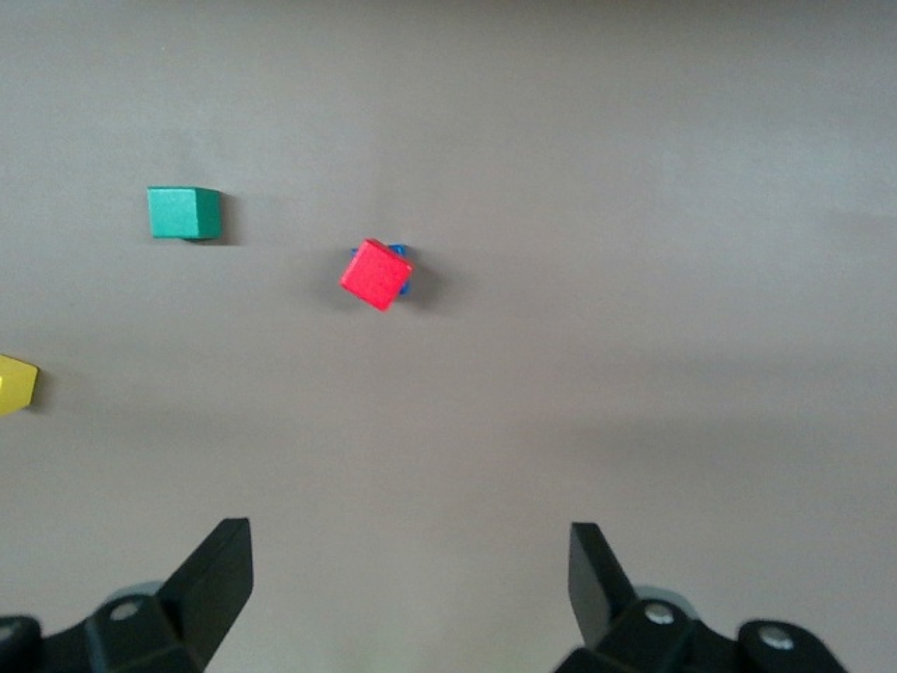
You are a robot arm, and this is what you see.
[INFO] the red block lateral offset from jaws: Left by 5.2 centimetres.
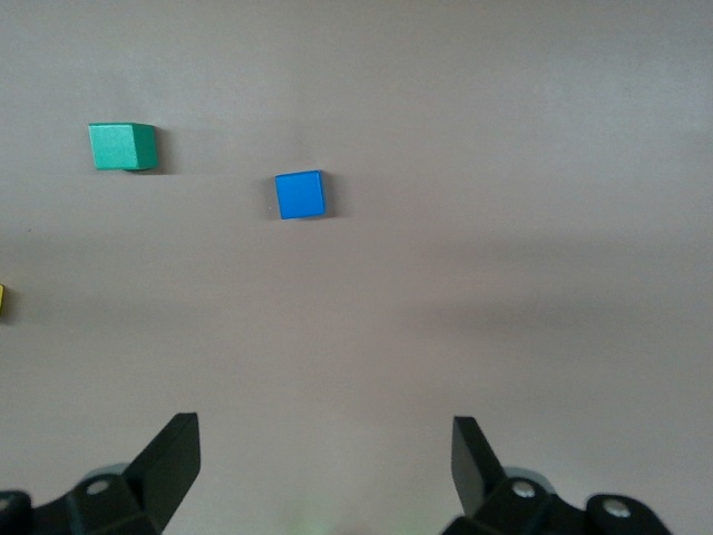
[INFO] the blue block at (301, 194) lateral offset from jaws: Left by 5.1 centimetres.
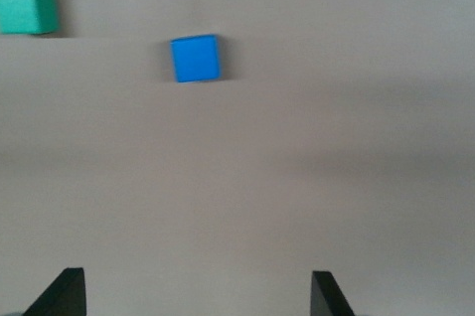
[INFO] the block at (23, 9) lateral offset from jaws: Left by 21.6 centimetres.
